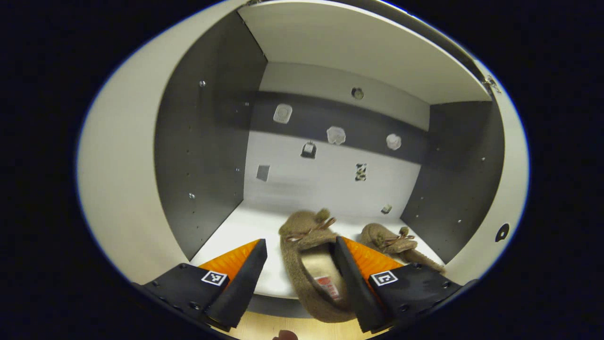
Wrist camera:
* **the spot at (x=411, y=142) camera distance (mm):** 332
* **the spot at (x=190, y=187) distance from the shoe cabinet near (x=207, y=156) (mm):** 61
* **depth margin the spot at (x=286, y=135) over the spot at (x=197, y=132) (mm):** 184
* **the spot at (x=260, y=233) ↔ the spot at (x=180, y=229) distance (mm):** 167
